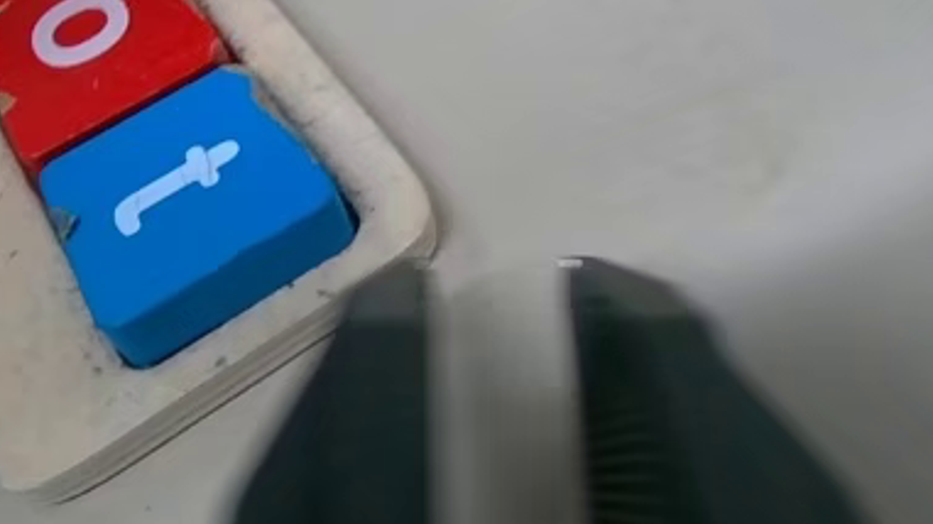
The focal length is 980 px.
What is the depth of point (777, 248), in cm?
10.8
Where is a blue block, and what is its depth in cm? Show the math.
Position in the image: (194, 209)
Opposite edges: (80, 276), (301, 145)
Size in pixels = √((301 - 80)² + (276 - 145)²) = 257 px
Physical size ≈ 3.0 cm
Depth = focal length × physical size / size in pixels = 980 × 3.0 / 257 = 11.4 cm
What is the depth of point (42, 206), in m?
0.125
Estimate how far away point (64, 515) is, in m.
0.106
